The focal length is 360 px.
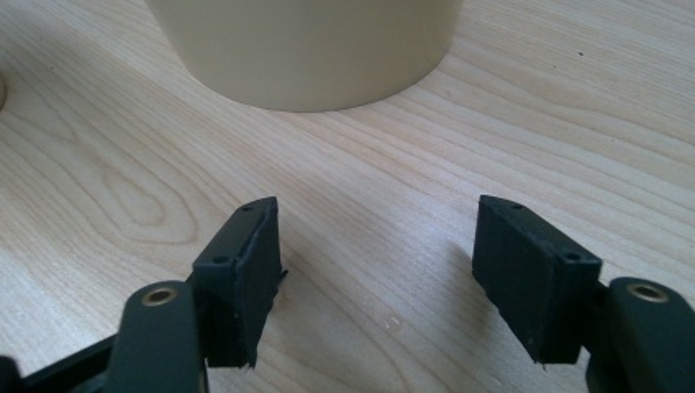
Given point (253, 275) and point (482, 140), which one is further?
point (482, 140)

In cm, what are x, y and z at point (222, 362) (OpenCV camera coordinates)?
(-2.2, 3.0, 6.3)

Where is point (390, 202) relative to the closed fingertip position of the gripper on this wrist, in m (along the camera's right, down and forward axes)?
(0.006, -0.004, 0.008)

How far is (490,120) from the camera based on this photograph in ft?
0.457

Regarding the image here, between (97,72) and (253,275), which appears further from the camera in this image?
(97,72)

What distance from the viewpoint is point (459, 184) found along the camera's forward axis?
12.4 centimetres

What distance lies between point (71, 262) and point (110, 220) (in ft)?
0.054

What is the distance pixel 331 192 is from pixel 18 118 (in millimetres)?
128

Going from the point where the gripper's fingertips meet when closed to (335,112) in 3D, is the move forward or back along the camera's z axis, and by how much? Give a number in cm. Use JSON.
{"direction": "forward", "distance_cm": 2.9}

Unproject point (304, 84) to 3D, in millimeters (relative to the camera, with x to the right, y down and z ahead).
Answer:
(-15, -40, 128)

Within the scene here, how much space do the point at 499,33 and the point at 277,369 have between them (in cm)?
16.9

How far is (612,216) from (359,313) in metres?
0.090

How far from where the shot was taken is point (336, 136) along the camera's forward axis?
13.5cm

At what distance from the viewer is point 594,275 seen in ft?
0.204

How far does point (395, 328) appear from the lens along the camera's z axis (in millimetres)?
99

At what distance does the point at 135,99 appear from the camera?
145mm

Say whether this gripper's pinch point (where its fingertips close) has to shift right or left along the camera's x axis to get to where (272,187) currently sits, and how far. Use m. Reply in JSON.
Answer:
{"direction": "left", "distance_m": 0.034}

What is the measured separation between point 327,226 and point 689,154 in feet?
0.445

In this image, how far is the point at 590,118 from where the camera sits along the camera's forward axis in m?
0.140

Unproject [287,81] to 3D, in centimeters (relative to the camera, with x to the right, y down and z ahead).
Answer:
(-2.1, -4.1, 12.7)

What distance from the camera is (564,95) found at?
14.6cm

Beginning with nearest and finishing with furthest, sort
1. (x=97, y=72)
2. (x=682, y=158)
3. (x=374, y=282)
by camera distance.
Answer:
(x=374, y=282) → (x=682, y=158) → (x=97, y=72)

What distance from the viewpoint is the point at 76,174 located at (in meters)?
0.126

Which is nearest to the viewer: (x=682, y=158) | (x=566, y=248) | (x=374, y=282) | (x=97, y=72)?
(x=566, y=248)

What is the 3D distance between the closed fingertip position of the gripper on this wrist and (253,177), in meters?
0.045

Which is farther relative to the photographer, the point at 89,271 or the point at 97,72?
the point at 97,72

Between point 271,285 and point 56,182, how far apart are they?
9.7cm
